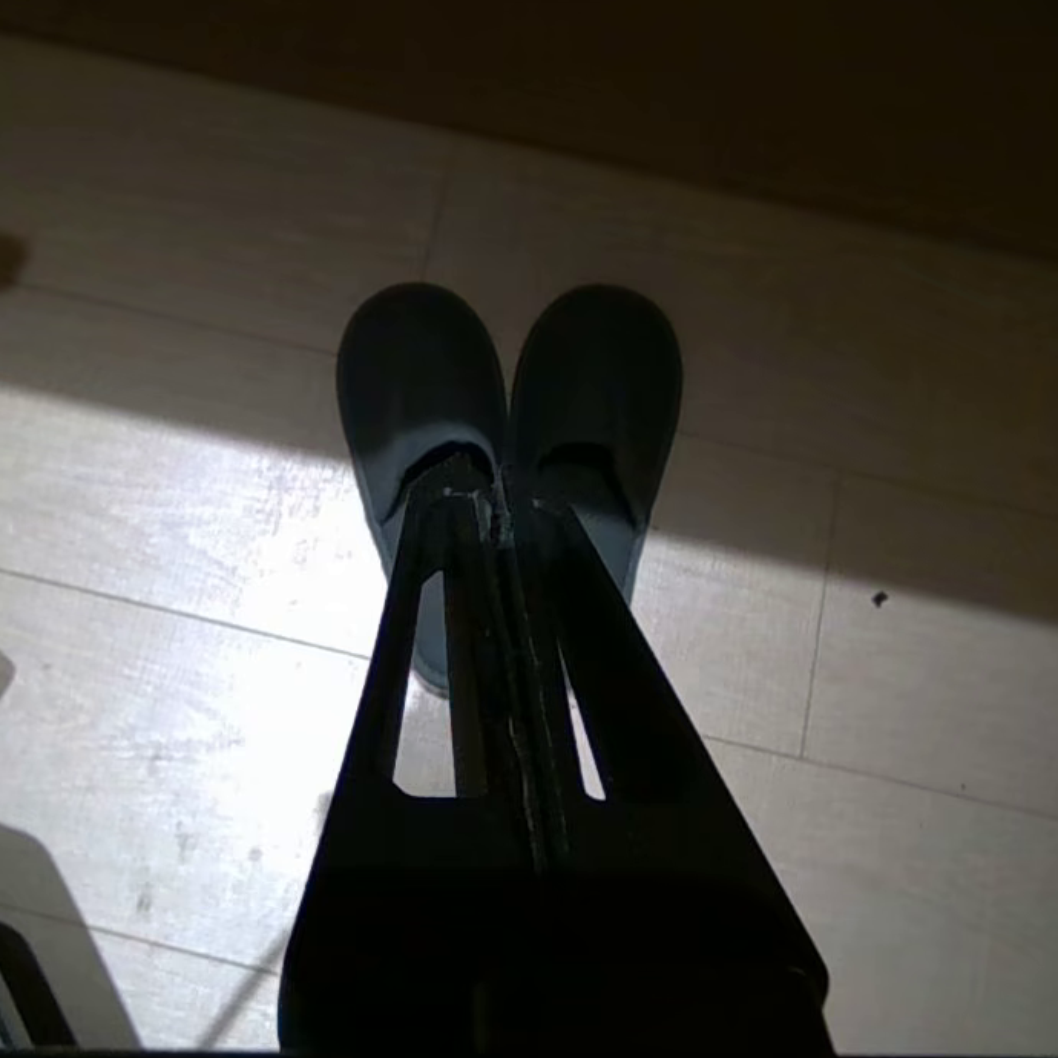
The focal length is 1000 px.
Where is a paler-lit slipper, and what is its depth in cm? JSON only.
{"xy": [598, 377], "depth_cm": 62.6}
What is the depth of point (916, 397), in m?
0.685
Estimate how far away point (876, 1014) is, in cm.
59.0
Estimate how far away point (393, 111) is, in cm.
72.4
